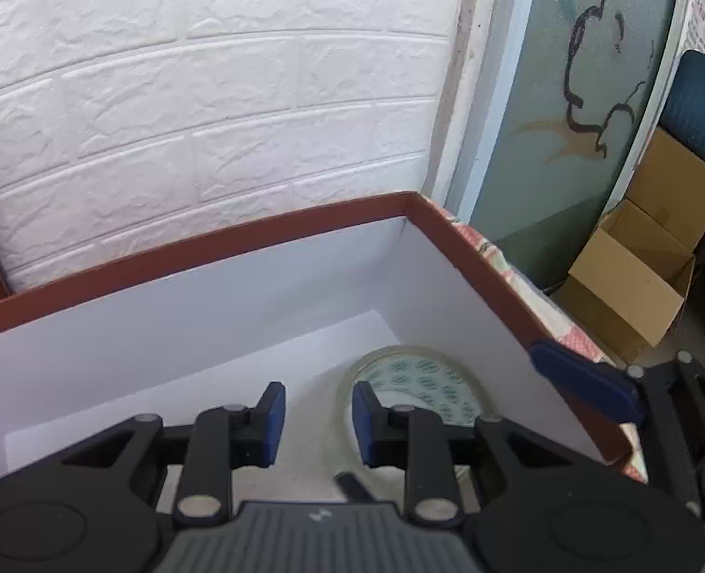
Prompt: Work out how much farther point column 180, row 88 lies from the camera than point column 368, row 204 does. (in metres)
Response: Relative to the camera, point column 180, row 88 is deeper than point column 368, row 204 by 0.050 metres.

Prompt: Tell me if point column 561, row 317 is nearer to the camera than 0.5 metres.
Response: yes

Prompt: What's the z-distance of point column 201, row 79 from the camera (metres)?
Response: The camera is separated from point column 201, row 79 by 0.269 metres.

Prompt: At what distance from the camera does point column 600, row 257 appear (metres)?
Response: The image puts point column 600, row 257 at a depth of 0.876 metres.

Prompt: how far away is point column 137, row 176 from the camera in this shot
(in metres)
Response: From the viewpoint of this photo, point column 137, row 176 is 0.286 metres away.

